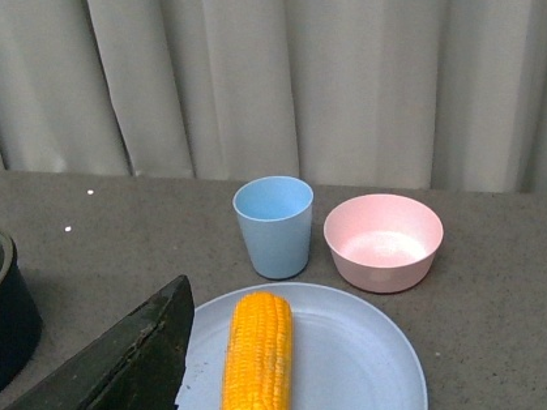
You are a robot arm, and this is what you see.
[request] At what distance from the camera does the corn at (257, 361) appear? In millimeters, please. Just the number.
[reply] 381
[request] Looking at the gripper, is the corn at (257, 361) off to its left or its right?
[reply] left
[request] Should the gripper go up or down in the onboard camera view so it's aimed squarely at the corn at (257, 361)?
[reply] down
